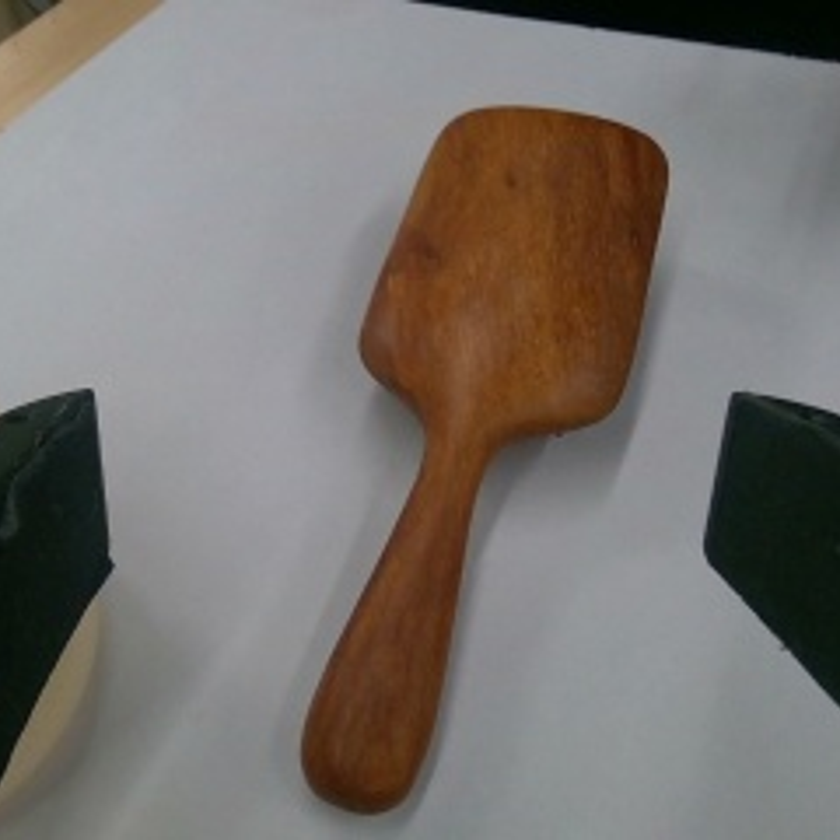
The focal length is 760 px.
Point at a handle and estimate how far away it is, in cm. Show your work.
Position in the image: (372, 712)
Edge pixels: (357, 608), (449, 642)
Size in pixels = sqrt((449 - 357)^2 + (642 - 608)^2) = 98 px
True size: about 2.5 cm
Depth = focal length * true size / size in pixels = 760 * 2.5 / 98 = 19.4 cm
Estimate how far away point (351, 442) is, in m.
0.255
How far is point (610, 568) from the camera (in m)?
0.223
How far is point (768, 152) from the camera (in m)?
0.337
